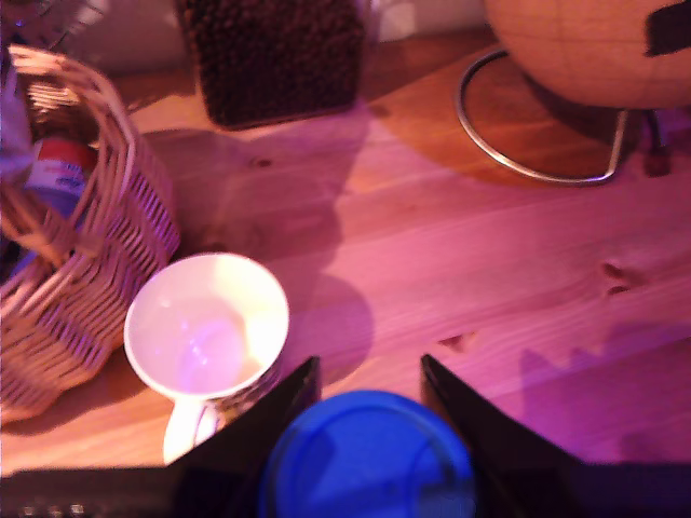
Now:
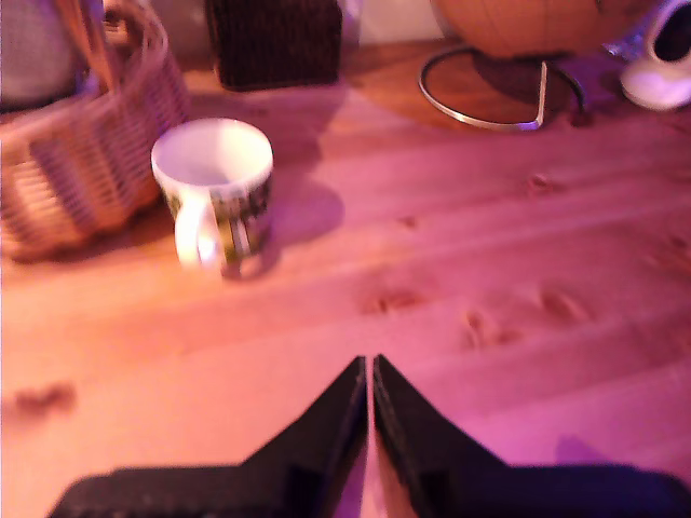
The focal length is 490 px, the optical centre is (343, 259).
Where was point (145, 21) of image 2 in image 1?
[99, 112]
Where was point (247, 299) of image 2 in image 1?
hidden
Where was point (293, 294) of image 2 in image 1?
hidden
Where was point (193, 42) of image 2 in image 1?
[171, 53]
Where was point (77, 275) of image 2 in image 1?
[43, 453]
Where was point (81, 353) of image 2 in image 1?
out of view
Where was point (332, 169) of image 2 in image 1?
[355, 257]
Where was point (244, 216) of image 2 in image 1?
[252, 397]
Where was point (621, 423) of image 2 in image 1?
out of view
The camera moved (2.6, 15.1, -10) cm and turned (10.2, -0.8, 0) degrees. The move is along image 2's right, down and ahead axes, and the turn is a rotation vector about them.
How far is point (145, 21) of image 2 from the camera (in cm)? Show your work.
In image 1: (99, 112)
Lens distortion: small
Corrected for the turn = (99, 112) rotated by (-10.2, 0.8, 0) degrees = (116, 204)
Shift in y = 204 - 21 = 183 px
Pixels from centre = 204 - 259 = -55 px
Depth = (focal length * move down - pixels from centre * move ahead) / shift = (490 * 15.1 - (-55) * (-10)) / 183 = (7399 - 550) / 183 = 6849 / 183 = 37.4 cm
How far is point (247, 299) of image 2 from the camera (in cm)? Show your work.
In image 1: hidden, so can't triangulate
Estimated depth ~ 36.1 cm
